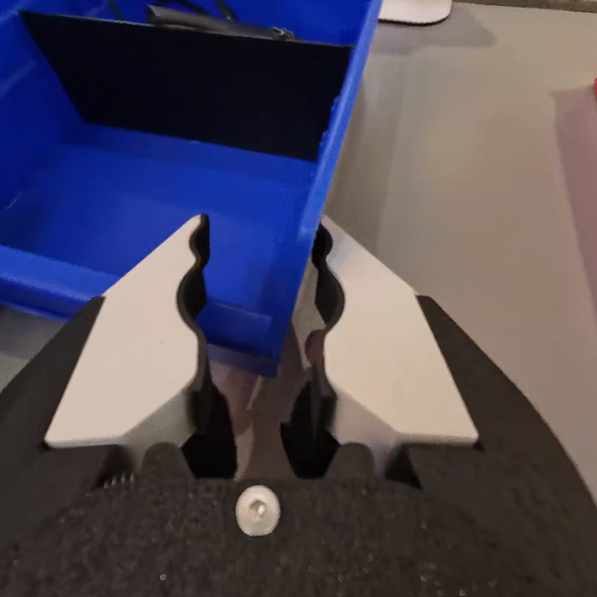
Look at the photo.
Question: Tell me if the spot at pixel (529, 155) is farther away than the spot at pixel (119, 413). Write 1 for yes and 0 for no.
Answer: 1

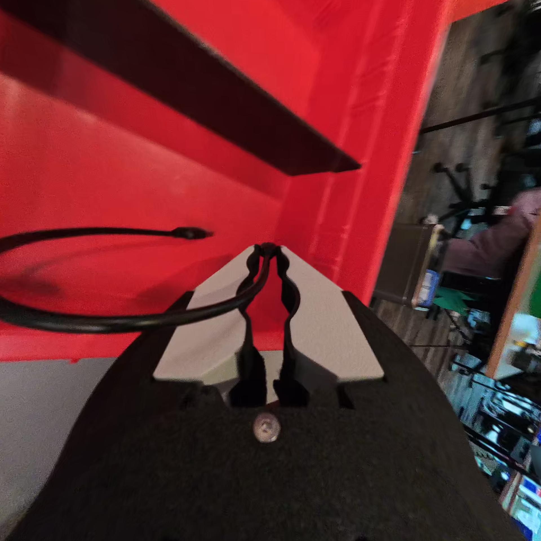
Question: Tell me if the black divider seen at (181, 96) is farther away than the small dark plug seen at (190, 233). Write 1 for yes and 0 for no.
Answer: 0

